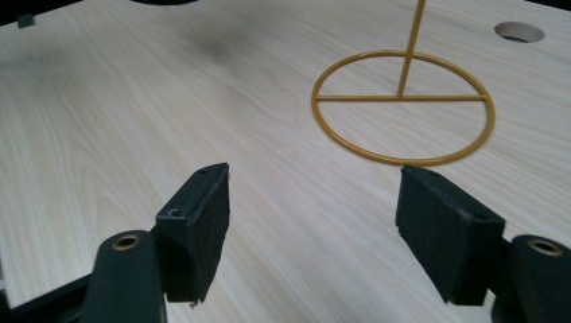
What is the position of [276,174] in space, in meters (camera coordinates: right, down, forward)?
(-0.006, 0.010, 0.229)

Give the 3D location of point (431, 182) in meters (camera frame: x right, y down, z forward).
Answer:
(0.044, 0.006, 0.087)

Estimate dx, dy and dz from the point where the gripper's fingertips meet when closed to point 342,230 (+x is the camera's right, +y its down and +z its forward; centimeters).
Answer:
(2.9, 4.0, 8.2)

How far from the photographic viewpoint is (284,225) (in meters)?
0.200

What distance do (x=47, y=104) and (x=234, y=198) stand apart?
0.848 feet

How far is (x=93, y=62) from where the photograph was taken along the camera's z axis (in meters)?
0.367

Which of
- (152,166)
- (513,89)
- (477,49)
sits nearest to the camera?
(152,166)

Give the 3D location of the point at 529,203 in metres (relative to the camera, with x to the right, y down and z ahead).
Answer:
(0.164, 0.029, 0.195)

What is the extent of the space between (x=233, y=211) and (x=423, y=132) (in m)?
0.167

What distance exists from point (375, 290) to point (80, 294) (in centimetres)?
15.2

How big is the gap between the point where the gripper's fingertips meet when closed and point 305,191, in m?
0.106

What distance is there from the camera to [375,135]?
0.808ft

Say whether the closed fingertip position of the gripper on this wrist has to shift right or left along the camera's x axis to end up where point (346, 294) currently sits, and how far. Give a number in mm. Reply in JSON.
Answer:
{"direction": "right", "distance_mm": 27}

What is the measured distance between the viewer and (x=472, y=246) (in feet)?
0.225

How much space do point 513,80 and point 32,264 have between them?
422 millimetres

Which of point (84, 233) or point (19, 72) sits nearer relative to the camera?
point (84, 233)

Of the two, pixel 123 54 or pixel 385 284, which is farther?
pixel 123 54

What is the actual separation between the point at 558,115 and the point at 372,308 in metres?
0.231

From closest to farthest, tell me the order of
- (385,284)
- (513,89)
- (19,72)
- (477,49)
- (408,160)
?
(385,284) < (408,160) < (513,89) < (477,49) < (19,72)

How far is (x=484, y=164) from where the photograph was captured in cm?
21.8

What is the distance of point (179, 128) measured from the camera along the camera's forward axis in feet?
0.892

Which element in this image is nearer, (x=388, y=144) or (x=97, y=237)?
(x=97, y=237)

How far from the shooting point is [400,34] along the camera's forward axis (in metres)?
0.344

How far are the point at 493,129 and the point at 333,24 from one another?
0.228 meters

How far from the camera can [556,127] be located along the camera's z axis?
9.25 inches

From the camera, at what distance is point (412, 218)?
0.304 feet

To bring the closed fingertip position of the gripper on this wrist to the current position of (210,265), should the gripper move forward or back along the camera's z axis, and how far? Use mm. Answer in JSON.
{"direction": "back", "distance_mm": 31}
